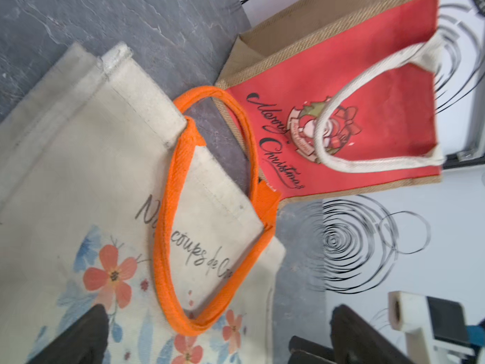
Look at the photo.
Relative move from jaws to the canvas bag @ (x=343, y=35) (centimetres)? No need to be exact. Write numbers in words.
Thirteen centimetres to the right; ten centimetres up; twenty-two centimetres forward

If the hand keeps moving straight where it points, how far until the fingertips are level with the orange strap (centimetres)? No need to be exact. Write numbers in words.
Twenty-five centimetres

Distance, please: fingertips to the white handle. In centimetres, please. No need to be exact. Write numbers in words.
Twenty-eight centimetres

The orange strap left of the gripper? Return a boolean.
False

